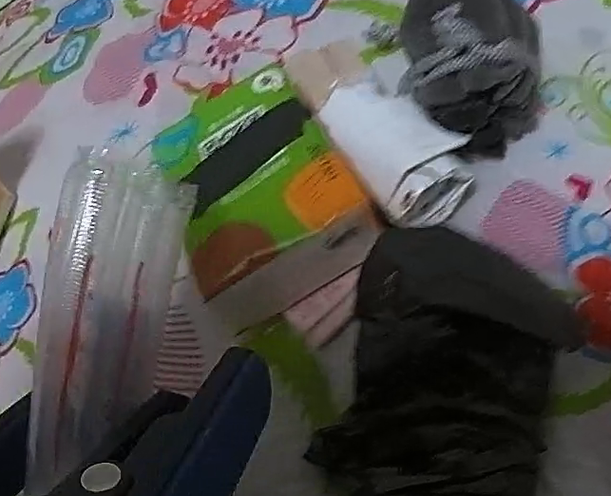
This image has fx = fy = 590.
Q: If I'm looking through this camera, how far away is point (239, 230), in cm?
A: Its depth is about 15.8 centimetres.
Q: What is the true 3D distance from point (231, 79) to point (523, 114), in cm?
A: ~14.3 centimetres
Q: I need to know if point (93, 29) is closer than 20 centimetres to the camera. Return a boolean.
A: false
